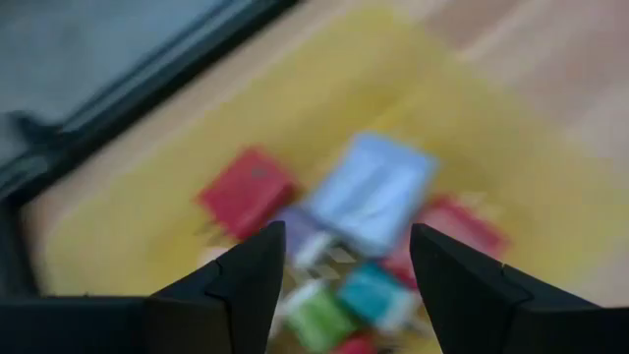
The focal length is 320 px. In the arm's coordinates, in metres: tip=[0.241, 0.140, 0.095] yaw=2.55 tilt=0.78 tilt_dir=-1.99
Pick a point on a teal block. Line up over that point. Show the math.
Teal block: pixel (372, 291)
Where the gripper would land: (359, 267)
Error right in the picture ≈ 0.007 m
Error up in the picture ≈ -0.012 m
Picture right, in the arm's axes = (cos(yaw), sin(yaw)) = (cos(2.55), sin(2.55)) = (-0.830, 0.558)
Picture up, in the arm's axes = (-sin(yaw), cos(yaw)) = (-0.558, -0.830)
Move = error right · picture right + error up · picture up = 0.007 · (-0.830, 0.558) + (-0.012) · (-0.558, -0.830) = (0.001, 0.014) m
Target = tip + move = (0.241, 0.140) + (0.001, 0.014) = (0.242, 0.154) m
Distance to move = √(0.001² + 0.014²) = 0.014 m
Lined up to begin with (within 0.02 m)? 0.014 < 0.02, so yes
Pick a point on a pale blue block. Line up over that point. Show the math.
Pale blue block: pixel (372, 192)
Where the gripper would land: (359, 267)
Error right in the picture ≈ 0.010 m
Error up in the picture ≈ 0.035 m
Picture right, in the arm's axes = (cos(yaw), sin(yaw)) = (cos(2.55), sin(2.55)) = (-0.830, 0.558)
Picture up, in the arm's axes = (-sin(yaw), cos(yaw)) = (-0.558, -0.830)
Move = error right · picture right + error up · picture up = 0.010 · (-0.830, 0.558) + 0.035 · (-0.558, -0.830) = (-0.028, -0.023) m
Target = tip + move = (0.241, 0.140) + (-0.028, -0.023) = (0.213, 0.117) m
Distance to move = √((-0.028)² + (-0.023)²) = 0.036 m
Lined up to begin with (within 0.02 m)? 0.036 ≥ 0.02, so no
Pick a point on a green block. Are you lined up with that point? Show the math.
Green block: pixel (319, 320)
Where the gripper would land: (359, 267)
Error right in the picture ≈ -0.023 m
Error up in the picture ≈ -0.026 m
Picture right, in the arm's axes = (cos(yaw), sin(yaw)) = (cos(2.55), sin(2.55)) = (-0.830, 0.558)
Picture up, in the arm's axes = (-sin(yaw), cos(yaw)) = (-0.558, -0.830)
Move = error right · picture right + error up · picture up = -0.023 · (-0.830, 0.558) + (-0.026) · (-0.558, -0.830) = (0.034, 0.009) m
Target = tip + move = (0.241, 0.140) + (0.034, 0.009) = (0.275, 0.149) m
Distance to move = √(0.034² + 0.009²) = 0.035 m
Lined up (within 0.02 m)? 0.035 ≥ 0.02, so no
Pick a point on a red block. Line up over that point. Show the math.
Red block: pixel (247, 192)
Where the gripper would land: (359, 267)
Error right in the picture ≈ -0.071 m
Error up in the picture ≈ 0.052 m
Picture right, in the arm's axes = (cos(yaw), sin(yaw)) = (cos(2.55), sin(2.55)) = (-0.830, 0.558)
Picture up, in the arm's axes = (-sin(yaw), cos(yaw)) = (-0.558, -0.830)
Move = error right · picture right + error up · picture up = -0.071 · (-0.830, 0.558) + 0.052 · (-0.558, -0.830) = (0.030, -0.083) m
Target = tip + move = (0.241, 0.140) + (0.030, -0.083) = (0.271, 0.057) m
Distance to move = √(0.030² + (-0.083)²) = 0.088 m
Lined up to begin with (within 0.02 m)? 0.088 ≥ 0.02, so no
